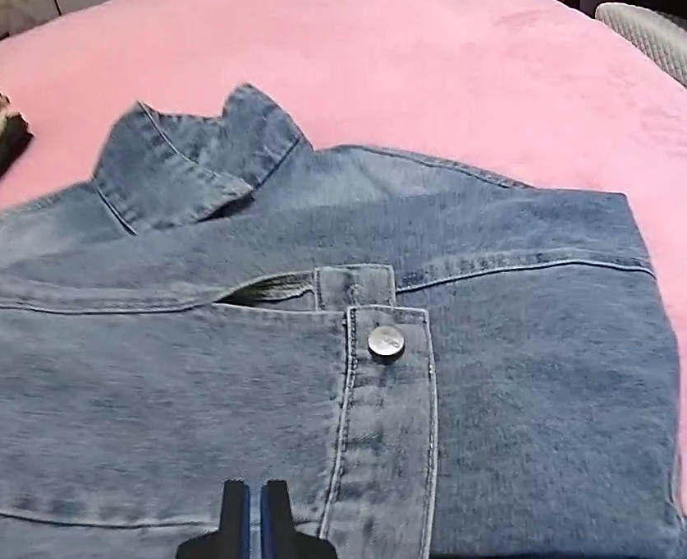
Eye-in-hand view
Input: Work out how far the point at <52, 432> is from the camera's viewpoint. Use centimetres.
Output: about 19.7 cm
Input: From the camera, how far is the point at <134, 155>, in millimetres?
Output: about 366 mm
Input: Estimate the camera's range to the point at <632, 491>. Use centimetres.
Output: about 15.8 cm
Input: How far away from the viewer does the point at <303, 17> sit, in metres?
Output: about 0.696 m
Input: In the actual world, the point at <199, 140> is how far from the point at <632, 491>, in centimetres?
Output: about 37.8 cm
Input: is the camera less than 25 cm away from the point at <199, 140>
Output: no
